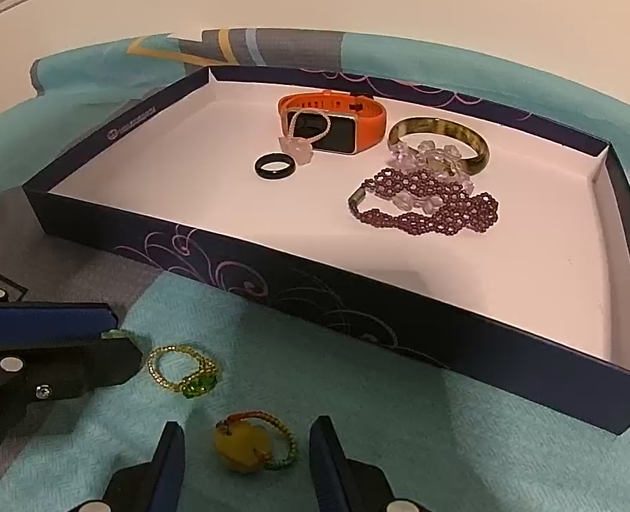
distance from camera to pixel (241,3)?
Options: 0.75 m | 1.58 m | 0.35 m | 3.32 m
0.35 m
Report the depth value at pixel (244,485).
Options: 0.11 m | 0.23 m
0.11 m
Along the viewing direction, how far away is pixel (537,340)?
Options: 0.50 m | 0.11 m | 0.05 m | 0.24 m
0.11 m
Looking at this photo, what's the depth of pixel (532,109)?
Options: 0.46 m | 0.29 m
0.29 m
Is pixel (122,207) at less than 0.43 m from the camera?
Options: Yes | No
Yes
